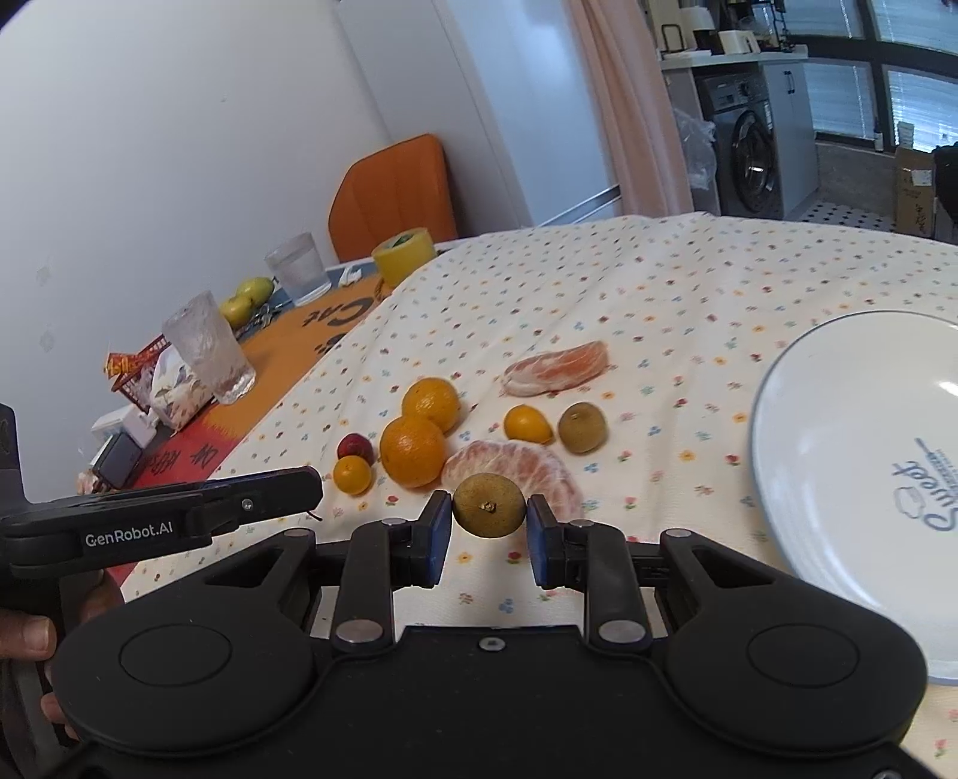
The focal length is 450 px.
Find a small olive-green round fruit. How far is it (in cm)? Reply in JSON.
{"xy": [487, 501], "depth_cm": 13.5}
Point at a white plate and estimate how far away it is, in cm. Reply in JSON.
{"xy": [856, 409], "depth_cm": 17.7}
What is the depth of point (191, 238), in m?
0.986
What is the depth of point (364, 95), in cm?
110.8
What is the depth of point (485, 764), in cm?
3.5
